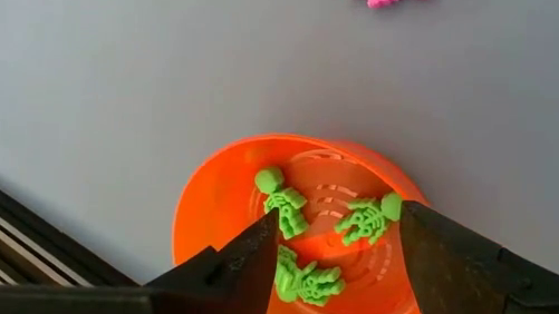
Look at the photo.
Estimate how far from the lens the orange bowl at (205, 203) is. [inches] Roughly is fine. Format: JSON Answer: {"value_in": 6}
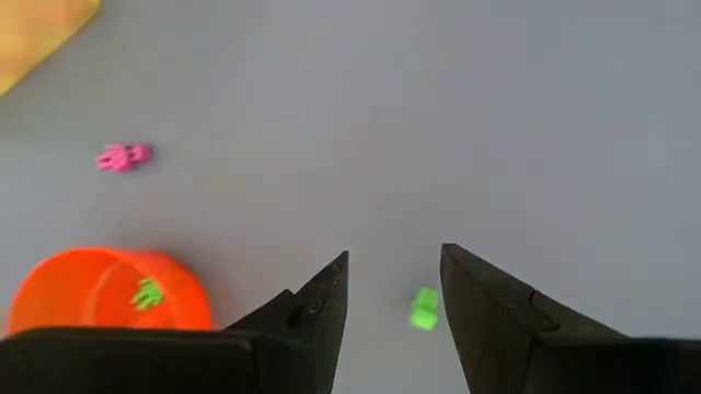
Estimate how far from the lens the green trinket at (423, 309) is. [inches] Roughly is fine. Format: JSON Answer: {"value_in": 8}
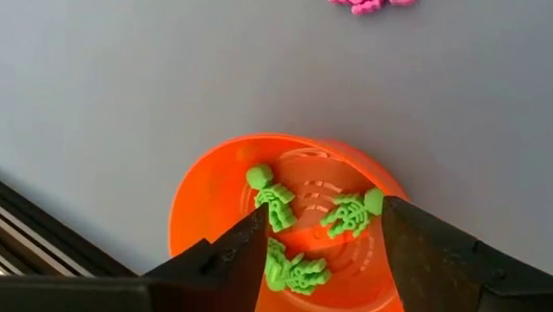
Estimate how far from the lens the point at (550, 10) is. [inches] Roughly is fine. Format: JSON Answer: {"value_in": 4}
